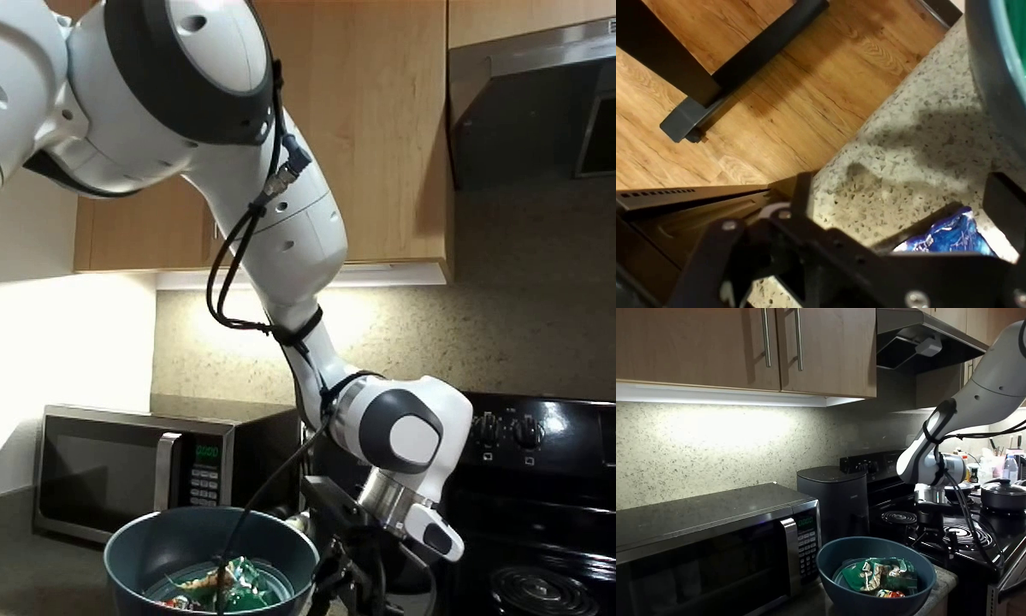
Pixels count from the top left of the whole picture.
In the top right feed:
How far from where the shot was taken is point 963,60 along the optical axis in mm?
237

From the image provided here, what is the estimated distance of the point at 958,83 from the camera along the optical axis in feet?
0.77

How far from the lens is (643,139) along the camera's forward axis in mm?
1065

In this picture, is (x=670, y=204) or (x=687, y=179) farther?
(x=687, y=179)

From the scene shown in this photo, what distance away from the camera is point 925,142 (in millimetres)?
228

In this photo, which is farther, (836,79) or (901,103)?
(836,79)

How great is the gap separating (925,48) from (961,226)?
41.10 inches

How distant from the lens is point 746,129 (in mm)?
1080

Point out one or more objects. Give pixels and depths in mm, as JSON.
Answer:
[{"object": "counter", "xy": [861, 214], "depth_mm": 219}, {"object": "bowl", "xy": [1002, 94], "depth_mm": 115}]

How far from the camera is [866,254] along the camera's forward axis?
87 mm

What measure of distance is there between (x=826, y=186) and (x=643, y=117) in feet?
3.42

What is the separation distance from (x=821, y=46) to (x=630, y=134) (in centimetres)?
69.7

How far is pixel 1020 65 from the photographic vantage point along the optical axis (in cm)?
10.0

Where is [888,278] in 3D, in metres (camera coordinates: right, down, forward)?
(0.016, 0.030, 0.075)

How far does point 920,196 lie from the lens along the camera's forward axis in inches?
8.77

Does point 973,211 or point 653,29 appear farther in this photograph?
point 653,29

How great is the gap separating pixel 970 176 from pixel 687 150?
3.296ft

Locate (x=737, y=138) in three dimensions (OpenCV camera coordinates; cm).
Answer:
(-27.8, -5.4, 107.6)
